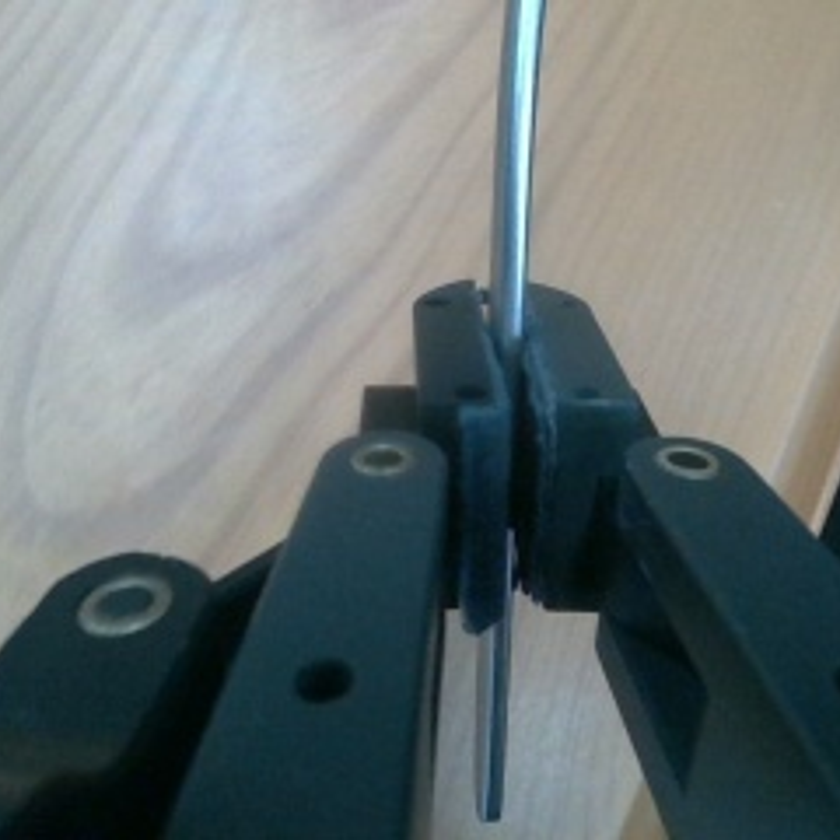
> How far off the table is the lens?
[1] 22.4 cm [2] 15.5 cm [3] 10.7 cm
2
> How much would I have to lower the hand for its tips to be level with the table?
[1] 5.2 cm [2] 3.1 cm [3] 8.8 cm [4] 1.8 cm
1
